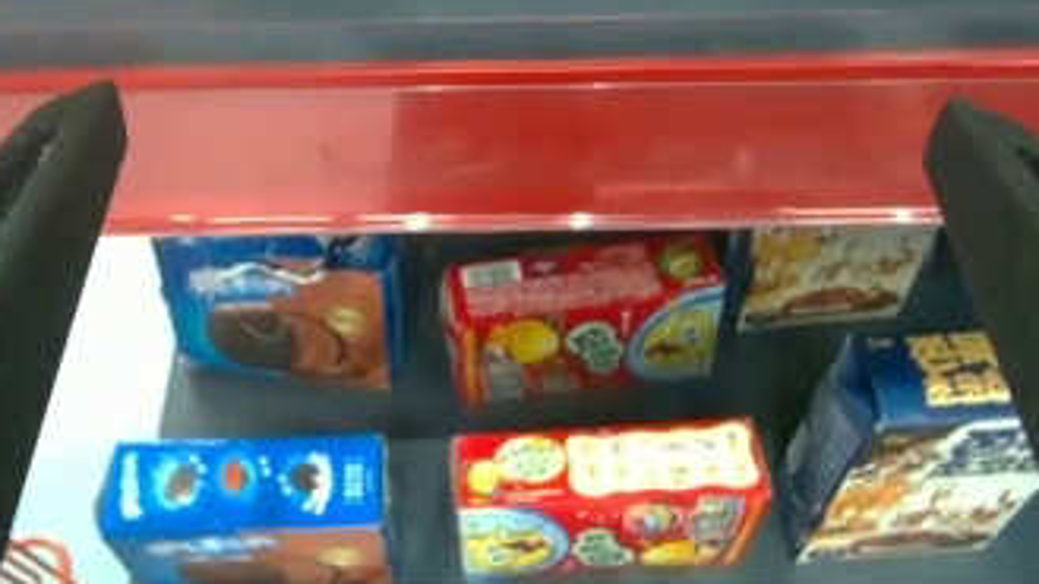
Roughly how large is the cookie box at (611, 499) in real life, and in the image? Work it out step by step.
Actual span ≈ 14.8 cm
Endpoints: (460, 508), (769, 490)
Apparent span = √((769 - 460)² + (508 - 490)²) = 310 px
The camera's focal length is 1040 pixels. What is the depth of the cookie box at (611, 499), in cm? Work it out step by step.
Depth = focal length × actual span / apparent span = 1040 × 14.8 / 310 = 49.7 cm
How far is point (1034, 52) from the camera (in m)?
0.222
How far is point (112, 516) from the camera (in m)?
0.494
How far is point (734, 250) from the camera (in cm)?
59.3
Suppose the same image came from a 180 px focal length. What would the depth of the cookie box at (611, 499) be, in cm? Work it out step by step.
Depth = focal length × actual span / apparent span = 180 × 14.8 / 310 = 8.6 cm
